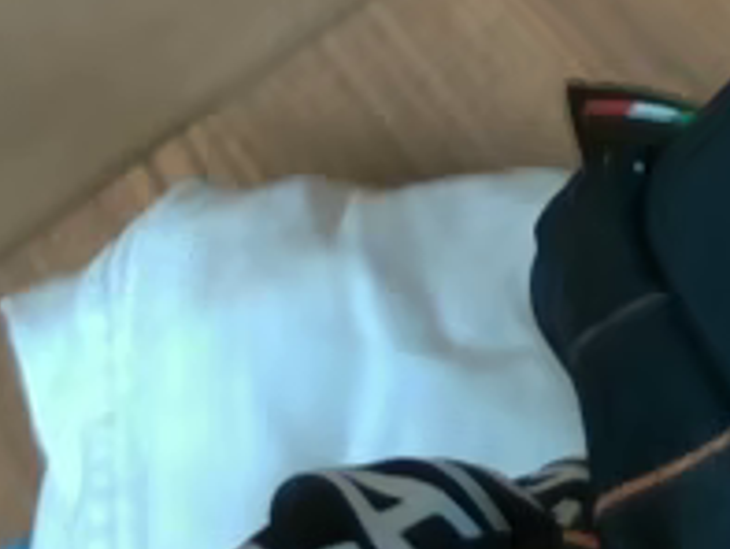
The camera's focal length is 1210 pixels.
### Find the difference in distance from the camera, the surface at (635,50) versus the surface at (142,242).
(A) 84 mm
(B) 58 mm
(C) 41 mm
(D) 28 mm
A

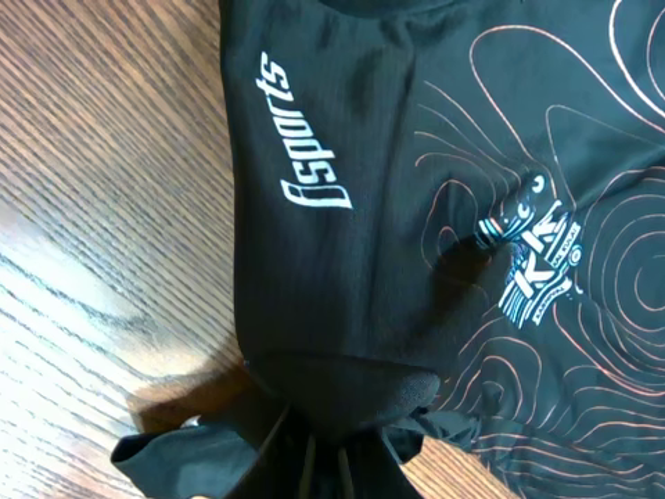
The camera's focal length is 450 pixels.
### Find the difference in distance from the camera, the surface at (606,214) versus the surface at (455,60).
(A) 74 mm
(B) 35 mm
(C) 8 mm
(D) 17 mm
B

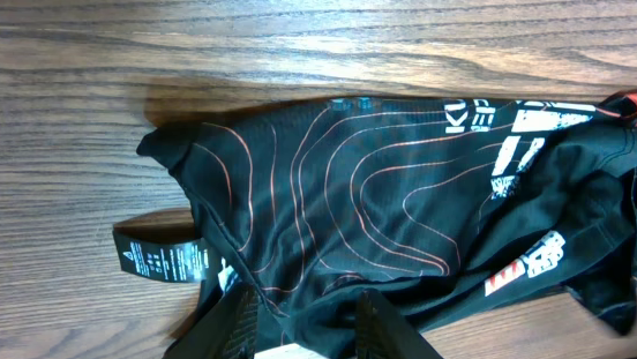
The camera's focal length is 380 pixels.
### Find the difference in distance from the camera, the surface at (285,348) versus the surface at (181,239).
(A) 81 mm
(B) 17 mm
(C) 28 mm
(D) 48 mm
A

